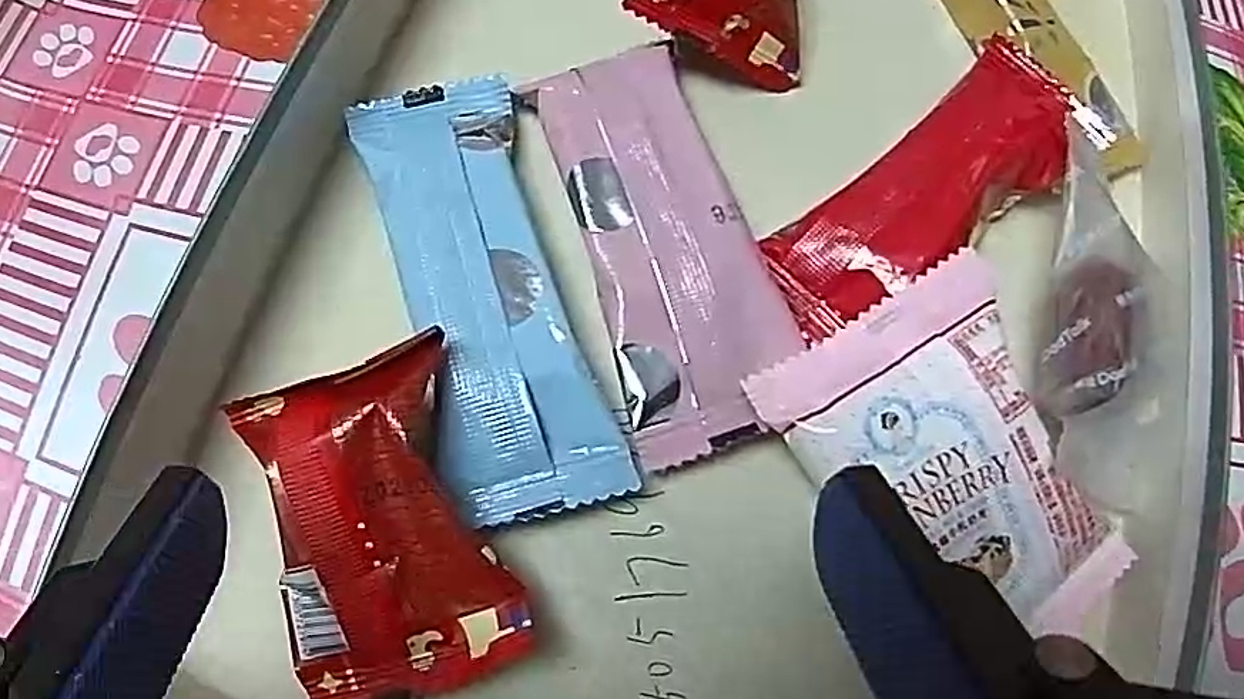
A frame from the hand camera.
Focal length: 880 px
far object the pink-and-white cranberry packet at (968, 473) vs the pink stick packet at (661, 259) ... The pink stick packet
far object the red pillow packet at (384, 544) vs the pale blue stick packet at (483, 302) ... The pale blue stick packet
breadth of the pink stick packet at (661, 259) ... 31mm
